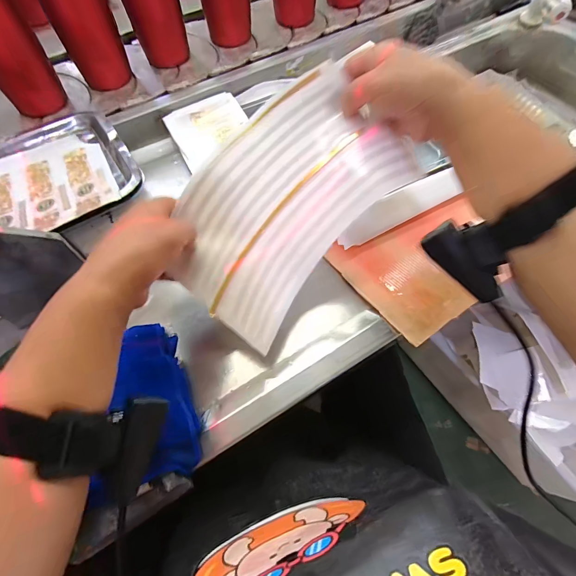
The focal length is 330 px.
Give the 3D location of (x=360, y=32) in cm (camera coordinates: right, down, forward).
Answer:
(13.3, -46.6, 60.9)

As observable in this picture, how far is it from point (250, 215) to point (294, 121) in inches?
4.15

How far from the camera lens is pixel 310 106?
1.101 ft

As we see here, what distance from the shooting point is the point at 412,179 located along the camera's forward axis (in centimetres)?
31.6

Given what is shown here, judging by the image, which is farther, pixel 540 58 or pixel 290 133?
pixel 540 58

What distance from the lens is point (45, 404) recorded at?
7.47 inches

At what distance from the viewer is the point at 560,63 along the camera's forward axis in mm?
685

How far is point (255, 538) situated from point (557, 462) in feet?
2.33

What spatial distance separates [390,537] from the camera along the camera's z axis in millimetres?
189

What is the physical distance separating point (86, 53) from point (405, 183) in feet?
1.68

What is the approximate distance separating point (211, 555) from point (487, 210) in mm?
328

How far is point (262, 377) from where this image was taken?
343 mm

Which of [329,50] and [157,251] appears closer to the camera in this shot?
[157,251]

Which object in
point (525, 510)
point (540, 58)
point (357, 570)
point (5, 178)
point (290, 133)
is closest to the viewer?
point (357, 570)

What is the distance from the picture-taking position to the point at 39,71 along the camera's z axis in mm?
476

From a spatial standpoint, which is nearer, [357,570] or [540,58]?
[357,570]

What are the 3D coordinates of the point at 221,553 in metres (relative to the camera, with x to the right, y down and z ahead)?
(-0.047, 0.187, 0.236)

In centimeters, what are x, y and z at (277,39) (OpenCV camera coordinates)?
(-1.9, -45.0, 60.5)

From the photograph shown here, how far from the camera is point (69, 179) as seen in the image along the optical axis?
1.373 feet

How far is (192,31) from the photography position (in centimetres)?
61.9

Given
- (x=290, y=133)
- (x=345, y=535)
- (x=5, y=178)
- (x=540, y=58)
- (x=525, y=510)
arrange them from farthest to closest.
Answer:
(x=525, y=510), (x=540, y=58), (x=5, y=178), (x=290, y=133), (x=345, y=535)

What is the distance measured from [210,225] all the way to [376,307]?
0.642ft

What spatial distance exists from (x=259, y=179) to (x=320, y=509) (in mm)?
305
